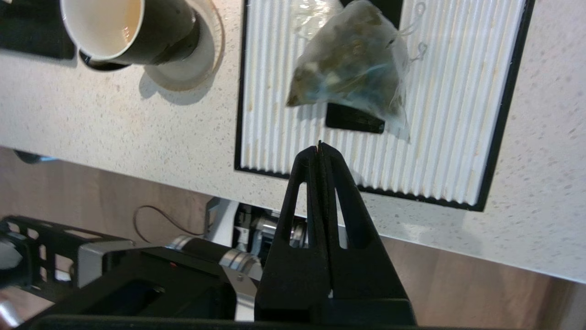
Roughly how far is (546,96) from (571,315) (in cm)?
117.9

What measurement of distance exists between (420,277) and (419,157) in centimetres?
103.0

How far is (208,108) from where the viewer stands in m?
0.35

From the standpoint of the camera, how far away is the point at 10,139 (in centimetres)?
43.3

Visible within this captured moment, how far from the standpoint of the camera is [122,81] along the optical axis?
14.55 inches

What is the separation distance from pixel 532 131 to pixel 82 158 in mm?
531

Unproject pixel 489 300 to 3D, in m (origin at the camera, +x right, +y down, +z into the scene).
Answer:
(0.712, 0.490, 1.077)

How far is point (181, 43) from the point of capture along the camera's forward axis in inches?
11.92

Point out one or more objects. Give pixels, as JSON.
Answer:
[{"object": "cup", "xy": [137, 27]}, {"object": "grey-green tea bag", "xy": [353, 69]}]

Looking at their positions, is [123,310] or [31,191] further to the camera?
[31,191]

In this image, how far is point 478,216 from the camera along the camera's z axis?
0.916 ft

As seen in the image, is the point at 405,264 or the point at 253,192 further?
the point at 405,264

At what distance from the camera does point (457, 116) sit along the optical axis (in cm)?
27.1

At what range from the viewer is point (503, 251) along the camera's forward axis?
278mm

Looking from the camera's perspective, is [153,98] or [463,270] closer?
[153,98]

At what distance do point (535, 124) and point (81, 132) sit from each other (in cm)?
52.1

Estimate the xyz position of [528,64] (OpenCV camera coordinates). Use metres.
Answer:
(0.199, -0.087, 0.249)

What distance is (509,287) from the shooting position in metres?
1.04
